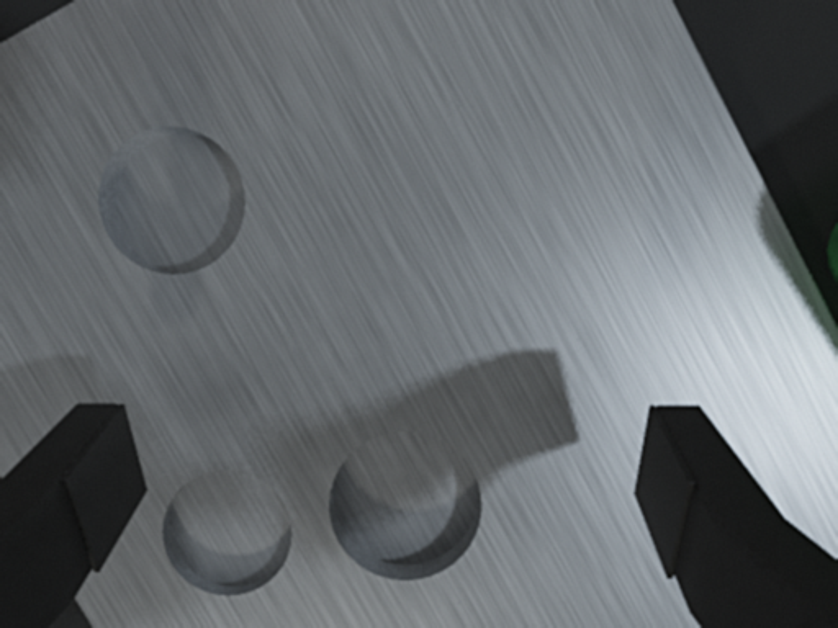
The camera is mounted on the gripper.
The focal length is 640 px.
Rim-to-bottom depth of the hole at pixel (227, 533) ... 0.4 centimetres
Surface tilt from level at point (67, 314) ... 0 degrees
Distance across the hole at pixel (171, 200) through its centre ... 3.2 centimetres
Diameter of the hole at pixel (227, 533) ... 2.9 centimetres
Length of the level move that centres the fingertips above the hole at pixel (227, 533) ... 4.5 centimetres
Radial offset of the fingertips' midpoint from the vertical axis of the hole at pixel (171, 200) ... 6.7 centimetres
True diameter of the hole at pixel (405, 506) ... 3.4 centimetres
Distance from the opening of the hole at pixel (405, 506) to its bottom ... 0.8 centimetres
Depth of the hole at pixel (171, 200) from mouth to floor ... 0.8 centimetres
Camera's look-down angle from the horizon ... 86 degrees
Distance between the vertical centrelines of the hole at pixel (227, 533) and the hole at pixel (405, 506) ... 4.0 centimetres
